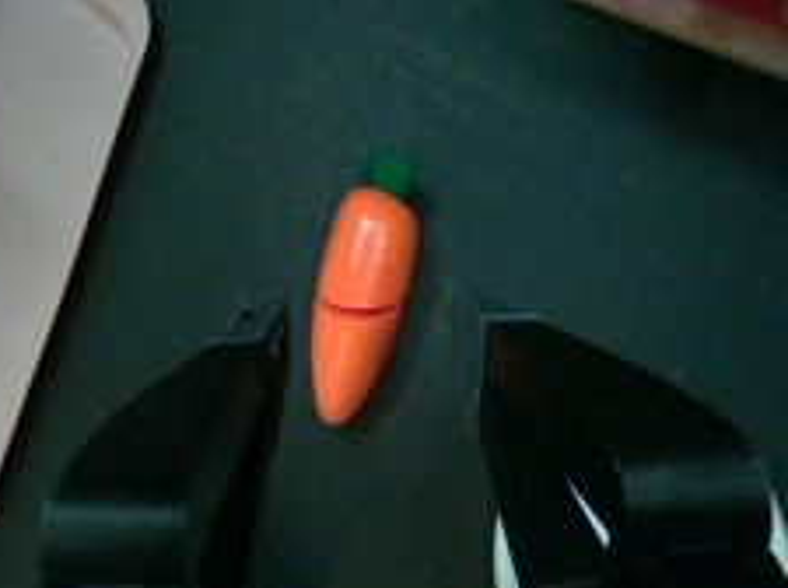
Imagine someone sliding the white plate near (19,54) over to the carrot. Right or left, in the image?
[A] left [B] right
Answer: [B]
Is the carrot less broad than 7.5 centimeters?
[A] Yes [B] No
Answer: [A]
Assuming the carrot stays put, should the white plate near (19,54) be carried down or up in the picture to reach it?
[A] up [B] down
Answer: [B]
